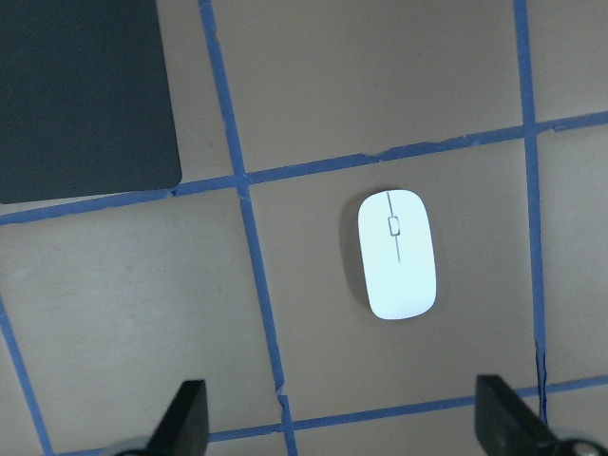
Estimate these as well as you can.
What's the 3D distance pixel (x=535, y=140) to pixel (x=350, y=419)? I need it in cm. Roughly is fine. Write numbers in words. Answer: Thirty centimetres.
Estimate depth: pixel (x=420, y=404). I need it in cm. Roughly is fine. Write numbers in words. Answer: Forty-two centimetres.
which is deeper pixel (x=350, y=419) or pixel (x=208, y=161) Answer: Pixel (x=350, y=419).
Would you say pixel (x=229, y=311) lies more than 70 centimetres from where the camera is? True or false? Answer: False.
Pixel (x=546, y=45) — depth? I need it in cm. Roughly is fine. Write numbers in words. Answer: Thirty-four centimetres.
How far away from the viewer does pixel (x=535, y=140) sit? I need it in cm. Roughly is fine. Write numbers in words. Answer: Thirty-six centimetres.
